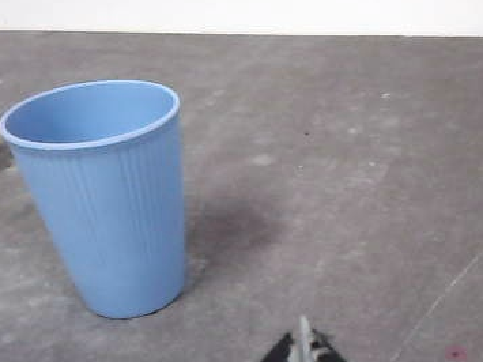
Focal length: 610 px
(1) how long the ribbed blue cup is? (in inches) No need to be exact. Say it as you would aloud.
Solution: Five inches
